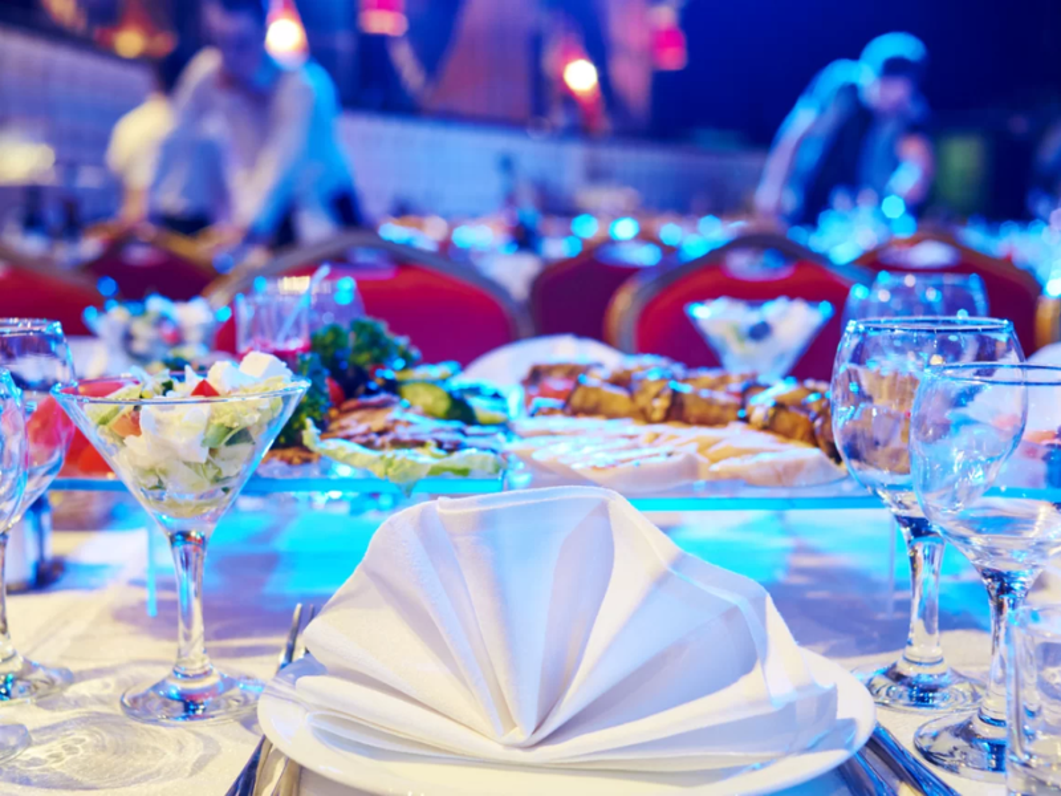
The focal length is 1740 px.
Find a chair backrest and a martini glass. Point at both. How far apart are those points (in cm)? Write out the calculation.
Chair backrest: pixel (401, 296), depth: about 203.3 cm
Martini glass: pixel (186, 510), depth: about 87.3 cm
Gap across the image: about 17.6 cm
Depth gap = 203.3 - 87.3 = 116.0 cm
Total distance = sqrt(gap across the image^2 + depth gap^2) = sqrt(17.6^2 + 116.0^2) = 117.3 cm
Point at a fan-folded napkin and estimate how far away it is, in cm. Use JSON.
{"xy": [555, 642], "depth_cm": 76.4}
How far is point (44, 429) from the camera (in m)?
0.944
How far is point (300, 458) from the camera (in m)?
1.037
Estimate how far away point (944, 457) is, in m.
0.786
